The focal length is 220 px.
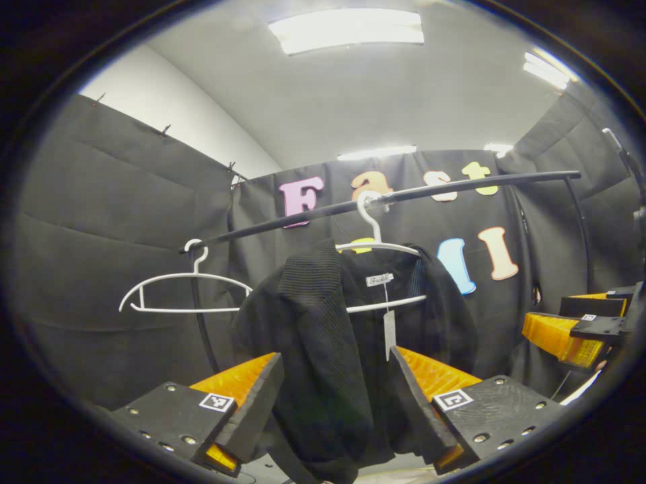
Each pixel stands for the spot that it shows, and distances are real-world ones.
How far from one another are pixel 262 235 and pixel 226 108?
2.262 metres

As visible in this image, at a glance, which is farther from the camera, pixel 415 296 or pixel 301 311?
pixel 415 296

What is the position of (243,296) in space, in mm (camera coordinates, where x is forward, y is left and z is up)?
(1100, 443, -341)

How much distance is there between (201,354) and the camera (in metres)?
0.793

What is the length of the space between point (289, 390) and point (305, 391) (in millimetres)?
19

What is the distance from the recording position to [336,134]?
2657 millimetres

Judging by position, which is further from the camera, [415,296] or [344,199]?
[344,199]

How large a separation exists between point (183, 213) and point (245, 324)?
1.070 meters

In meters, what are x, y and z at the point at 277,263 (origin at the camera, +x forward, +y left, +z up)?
(1.188, 0.256, -0.135)

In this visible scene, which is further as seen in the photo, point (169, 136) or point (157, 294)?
point (169, 136)

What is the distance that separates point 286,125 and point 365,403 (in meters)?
3.114

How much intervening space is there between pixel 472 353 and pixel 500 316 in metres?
0.751

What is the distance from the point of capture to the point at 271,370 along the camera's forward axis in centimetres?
11.7

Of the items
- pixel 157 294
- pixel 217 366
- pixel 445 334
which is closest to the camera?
pixel 445 334

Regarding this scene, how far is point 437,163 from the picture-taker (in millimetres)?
1128

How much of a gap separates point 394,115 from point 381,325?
279.6 centimetres

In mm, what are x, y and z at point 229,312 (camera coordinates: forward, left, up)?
(1088, 536, -456)

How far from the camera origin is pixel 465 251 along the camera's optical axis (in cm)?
88.2

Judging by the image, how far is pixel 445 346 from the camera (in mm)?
266

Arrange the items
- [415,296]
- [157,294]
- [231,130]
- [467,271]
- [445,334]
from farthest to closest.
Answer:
1. [231,130]
2. [467,271]
3. [157,294]
4. [415,296]
5. [445,334]

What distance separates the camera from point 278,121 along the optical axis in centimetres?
241.6

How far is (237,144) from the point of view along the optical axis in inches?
89.52

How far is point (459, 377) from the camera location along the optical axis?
7.8cm
